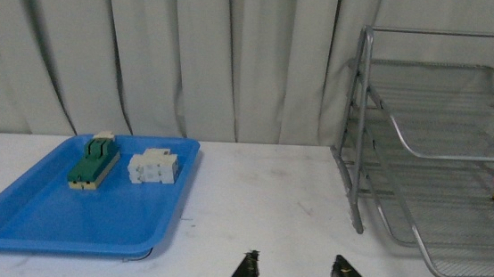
Estimate how much forward motion is left before the fingertips draw level with the rack at pixel (421, 153). Answer in m. Digits only. 0.266
For alignment with the rack at pixel (421, 153), what lateral step should the arm take, in m? 0.168 right
